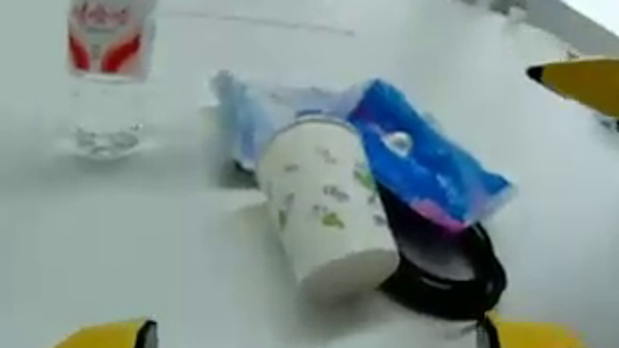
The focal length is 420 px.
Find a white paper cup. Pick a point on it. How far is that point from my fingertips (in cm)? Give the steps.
Where the fingertips would meet: pixel (295, 306), depth ≈ 12.4 cm
White paper cup: pixel (313, 173), depth ≈ 21.0 cm
Ahead = object depth - fingertip depth = 21.0 - 12.4 = 8.6 cm
Right of the fingertips ≈ 0.7 cm
Down from the fingertips ≈ -3.6 cm
Straight-line distance = sqrt(ahead^2 + right^2 + down^2) = sqrt(8.6^2 + 0.7^2 + (-3.6)^2) = 9.3 cm
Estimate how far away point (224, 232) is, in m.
0.238
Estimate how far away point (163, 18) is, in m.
0.475
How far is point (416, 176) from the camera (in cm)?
27.6
